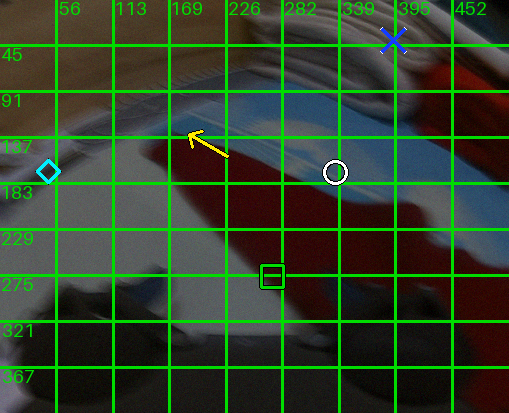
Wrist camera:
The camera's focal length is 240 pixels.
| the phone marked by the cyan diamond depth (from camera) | 31.0 cm |
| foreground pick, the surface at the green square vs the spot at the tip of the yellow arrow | the surface at the green square |
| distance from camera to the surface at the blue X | 42.9 cm |
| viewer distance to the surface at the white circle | 34.4 cm |
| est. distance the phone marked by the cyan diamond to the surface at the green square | 41.9 cm |
